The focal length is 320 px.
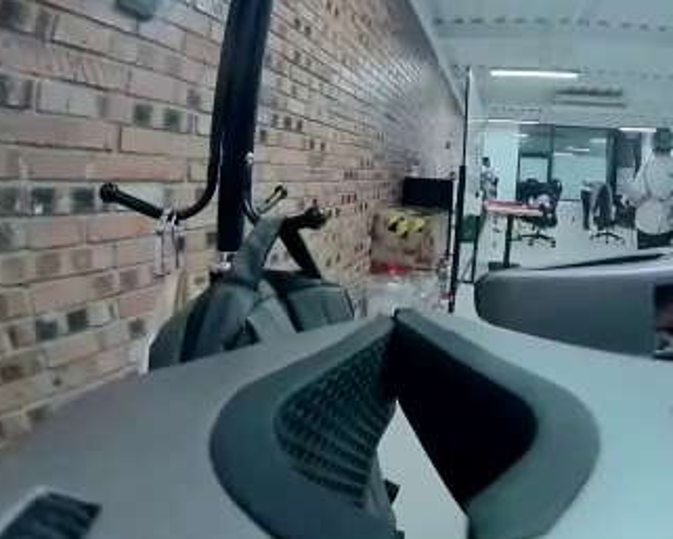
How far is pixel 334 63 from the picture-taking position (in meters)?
1.138

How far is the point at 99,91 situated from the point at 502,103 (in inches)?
162.56

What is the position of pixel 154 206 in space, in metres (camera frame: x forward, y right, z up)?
(0.327, -0.199, 0.057)

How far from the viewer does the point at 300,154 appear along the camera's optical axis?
111.7 cm

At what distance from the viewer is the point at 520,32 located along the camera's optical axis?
2343 mm

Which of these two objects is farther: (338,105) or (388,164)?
(388,164)

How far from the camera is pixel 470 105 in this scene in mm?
1445

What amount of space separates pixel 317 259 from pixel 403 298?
0.670m

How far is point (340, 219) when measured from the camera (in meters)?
1.516

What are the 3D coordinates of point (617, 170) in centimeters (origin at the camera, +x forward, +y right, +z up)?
(301.7, 363.1, 103.5)

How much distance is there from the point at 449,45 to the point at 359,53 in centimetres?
246.2

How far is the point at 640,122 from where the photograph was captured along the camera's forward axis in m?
2.593

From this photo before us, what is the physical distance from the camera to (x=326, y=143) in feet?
4.085

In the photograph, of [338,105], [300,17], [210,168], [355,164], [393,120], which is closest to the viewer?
[210,168]

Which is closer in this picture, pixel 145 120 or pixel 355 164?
pixel 145 120

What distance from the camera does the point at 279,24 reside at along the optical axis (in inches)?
31.70

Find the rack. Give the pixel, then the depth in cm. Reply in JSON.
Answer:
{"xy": [250, 49], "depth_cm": 29.4}

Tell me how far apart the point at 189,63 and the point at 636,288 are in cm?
85.0

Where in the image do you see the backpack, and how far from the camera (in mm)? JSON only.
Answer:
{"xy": [250, 309], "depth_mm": 275}
